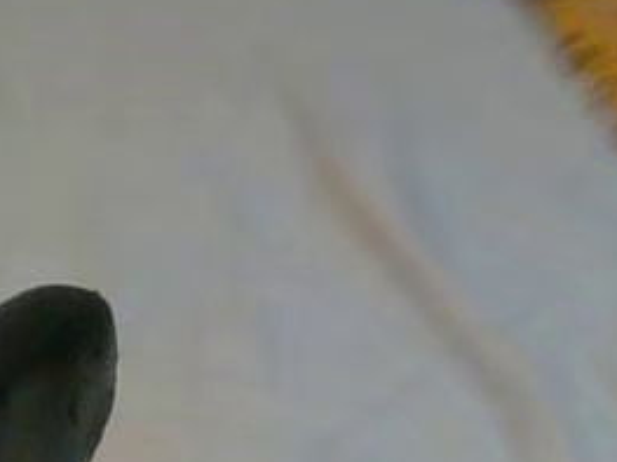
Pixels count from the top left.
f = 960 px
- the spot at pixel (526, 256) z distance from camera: 514 mm
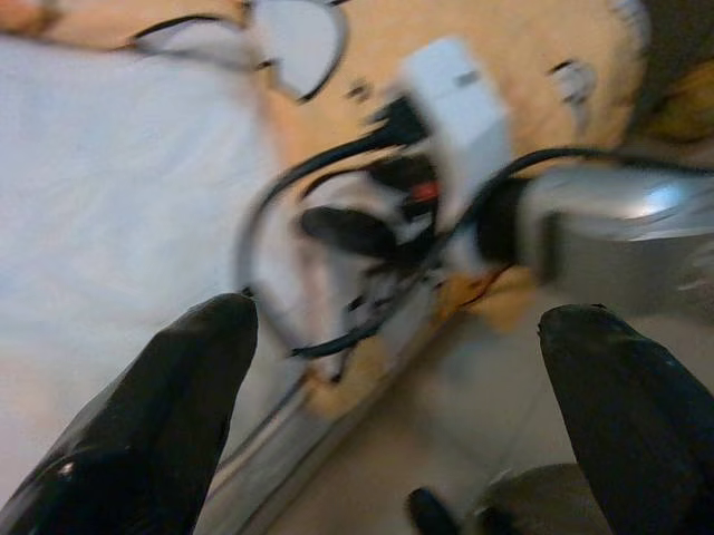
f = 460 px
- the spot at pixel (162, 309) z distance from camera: 255 mm
